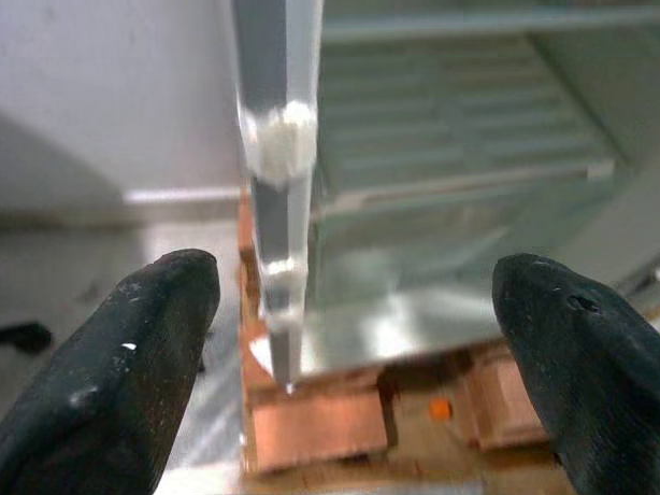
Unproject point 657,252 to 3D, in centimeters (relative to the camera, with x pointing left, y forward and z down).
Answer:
(-34.4, 44.8, 0.5)

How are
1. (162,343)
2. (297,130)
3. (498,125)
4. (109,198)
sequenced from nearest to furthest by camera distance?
(162,343) → (297,130) → (498,125) → (109,198)

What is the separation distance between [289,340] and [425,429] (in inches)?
17.32

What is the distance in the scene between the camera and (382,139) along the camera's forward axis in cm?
40.0

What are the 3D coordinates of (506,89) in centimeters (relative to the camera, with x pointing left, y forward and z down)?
(-18.3, 44.3, -16.3)

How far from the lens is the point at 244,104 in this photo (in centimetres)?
16.4

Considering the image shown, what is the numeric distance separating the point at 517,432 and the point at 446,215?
368mm

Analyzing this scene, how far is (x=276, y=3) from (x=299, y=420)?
24.79 inches

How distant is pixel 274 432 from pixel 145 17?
60.6 centimetres

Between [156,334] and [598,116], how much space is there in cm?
50.2

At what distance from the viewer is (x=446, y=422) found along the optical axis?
73.0 cm

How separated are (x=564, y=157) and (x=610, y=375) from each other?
403mm

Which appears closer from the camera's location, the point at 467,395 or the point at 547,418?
the point at 547,418

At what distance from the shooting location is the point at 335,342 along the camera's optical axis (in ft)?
1.808

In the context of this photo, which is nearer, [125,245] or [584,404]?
[584,404]

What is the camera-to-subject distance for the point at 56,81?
60.4cm

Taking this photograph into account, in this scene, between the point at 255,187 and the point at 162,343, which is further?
the point at 255,187

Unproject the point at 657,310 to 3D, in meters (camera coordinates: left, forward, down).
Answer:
(-0.348, 0.454, 0.067)

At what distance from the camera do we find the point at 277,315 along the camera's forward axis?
34.3 centimetres

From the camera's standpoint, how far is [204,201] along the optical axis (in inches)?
33.02

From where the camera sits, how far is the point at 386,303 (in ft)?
1.903

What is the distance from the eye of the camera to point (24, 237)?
0.844 m

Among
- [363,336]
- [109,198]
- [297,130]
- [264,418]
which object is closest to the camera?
[297,130]
